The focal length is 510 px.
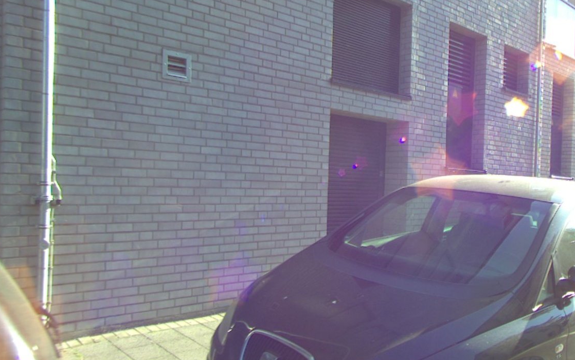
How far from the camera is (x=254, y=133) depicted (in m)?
5.58

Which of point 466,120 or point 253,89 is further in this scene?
point 466,120

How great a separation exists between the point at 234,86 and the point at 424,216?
2822 millimetres

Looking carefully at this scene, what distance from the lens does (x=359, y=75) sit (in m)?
6.93

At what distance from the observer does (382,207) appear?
370cm

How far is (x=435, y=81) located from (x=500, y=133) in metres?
2.09

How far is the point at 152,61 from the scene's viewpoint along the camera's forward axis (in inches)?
189

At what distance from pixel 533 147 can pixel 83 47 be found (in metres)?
8.45

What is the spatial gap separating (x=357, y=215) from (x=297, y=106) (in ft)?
8.66

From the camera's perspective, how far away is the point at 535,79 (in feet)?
32.0

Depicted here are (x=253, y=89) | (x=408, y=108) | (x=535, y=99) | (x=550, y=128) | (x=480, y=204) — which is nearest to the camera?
(x=480, y=204)

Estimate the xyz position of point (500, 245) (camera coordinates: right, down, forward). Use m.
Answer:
(1.63, 0.48, 3.85)

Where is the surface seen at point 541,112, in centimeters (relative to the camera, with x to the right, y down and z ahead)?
(495, -127, 985)

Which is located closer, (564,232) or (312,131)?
(564,232)

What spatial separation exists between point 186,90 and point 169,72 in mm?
239

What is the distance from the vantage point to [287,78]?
583cm

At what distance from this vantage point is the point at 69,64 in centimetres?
434

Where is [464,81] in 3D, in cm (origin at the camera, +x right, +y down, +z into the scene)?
(303, -162, 869)

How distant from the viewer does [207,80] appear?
5.18m

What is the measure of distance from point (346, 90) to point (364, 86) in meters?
0.60

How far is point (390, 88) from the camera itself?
735cm

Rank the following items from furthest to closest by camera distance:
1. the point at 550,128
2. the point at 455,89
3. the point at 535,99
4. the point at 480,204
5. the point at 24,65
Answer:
the point at 550,128 > the point at 535,99 > the point at 455,89 > the point at 24,65 > the point at 480,204
